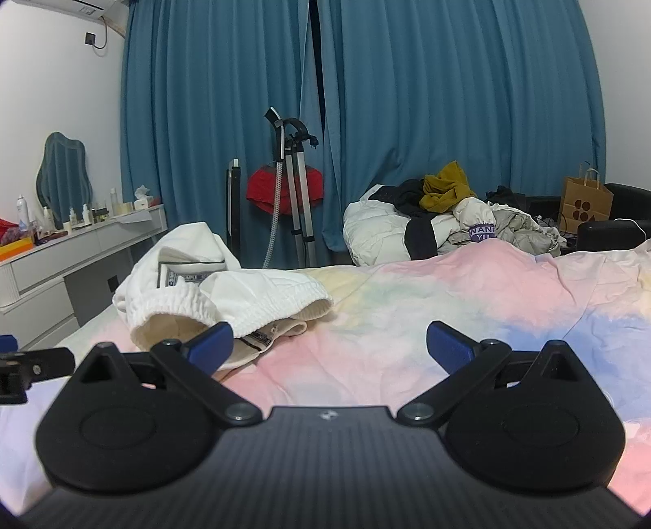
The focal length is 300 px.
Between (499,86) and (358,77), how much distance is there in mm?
802

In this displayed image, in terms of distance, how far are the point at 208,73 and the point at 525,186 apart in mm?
1992

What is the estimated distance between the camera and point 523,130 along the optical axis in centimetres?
133.9

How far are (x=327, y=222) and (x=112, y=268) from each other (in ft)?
4.892

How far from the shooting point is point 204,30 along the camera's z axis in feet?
4.631

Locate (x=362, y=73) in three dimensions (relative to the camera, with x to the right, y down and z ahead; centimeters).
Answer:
(16.3, -97.8, 139.7)

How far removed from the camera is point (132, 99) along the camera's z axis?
1.596 m

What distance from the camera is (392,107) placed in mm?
1435

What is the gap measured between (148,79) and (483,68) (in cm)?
213.6

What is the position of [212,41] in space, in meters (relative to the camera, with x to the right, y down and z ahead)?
(-0.741, -1.348, 1.431)

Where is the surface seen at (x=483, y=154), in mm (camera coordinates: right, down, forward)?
(829, -565, 1439)

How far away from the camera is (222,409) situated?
0.057 metres

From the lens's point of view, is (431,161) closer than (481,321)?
No

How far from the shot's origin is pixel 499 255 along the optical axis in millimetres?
560

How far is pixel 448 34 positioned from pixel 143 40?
2.066 meters

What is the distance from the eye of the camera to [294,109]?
1.520 metres

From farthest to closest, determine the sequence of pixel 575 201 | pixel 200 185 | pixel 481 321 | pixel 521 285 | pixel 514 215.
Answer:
pixel 200 185 → pixel 575 201 → pixel 514 215 → pixel 521 285 → pixel 481 321

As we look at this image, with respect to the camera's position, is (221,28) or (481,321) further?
(221,28)

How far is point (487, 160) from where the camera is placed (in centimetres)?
144.6

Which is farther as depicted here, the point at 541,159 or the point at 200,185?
the point at 200,185

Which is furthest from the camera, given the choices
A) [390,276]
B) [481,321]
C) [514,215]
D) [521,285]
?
[514,215]

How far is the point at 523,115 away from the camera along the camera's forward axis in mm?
1315

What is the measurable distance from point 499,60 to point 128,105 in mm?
2419
